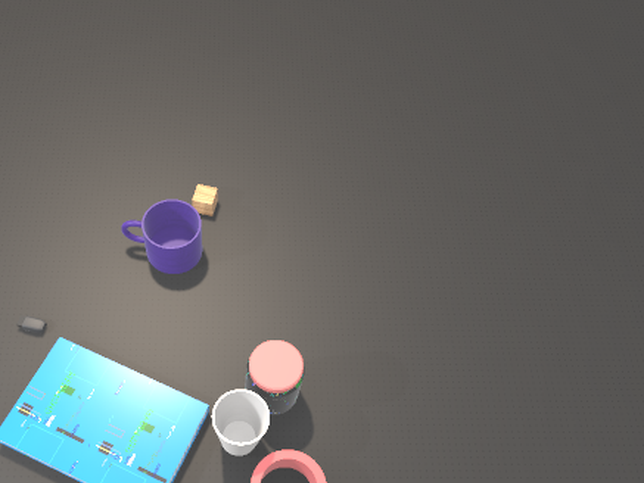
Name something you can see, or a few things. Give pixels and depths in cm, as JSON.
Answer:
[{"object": "block", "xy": [205, 199], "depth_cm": 108.3}, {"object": "book", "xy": [105, 426], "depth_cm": 86.2}, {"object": "jar", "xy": [276, 374], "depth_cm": 85.9}]

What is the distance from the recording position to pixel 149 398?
893 millimetres

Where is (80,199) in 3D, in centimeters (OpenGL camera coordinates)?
(-41.0, 7.1, -109.1)

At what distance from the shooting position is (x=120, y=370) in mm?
909

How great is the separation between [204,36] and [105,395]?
770 millimetres

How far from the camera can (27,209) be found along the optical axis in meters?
1.066

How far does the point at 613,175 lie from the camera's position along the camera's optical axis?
50.06 inches

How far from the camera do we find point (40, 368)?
893 mm

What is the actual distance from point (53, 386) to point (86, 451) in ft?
0.354

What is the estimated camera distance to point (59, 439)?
2.766ft

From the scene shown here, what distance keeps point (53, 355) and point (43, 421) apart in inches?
3.91

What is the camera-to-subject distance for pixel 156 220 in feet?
3.428

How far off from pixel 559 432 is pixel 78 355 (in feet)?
2.332

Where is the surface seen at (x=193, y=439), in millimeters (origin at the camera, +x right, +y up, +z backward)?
(-182, -280, -897)

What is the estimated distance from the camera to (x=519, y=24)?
4.813ft
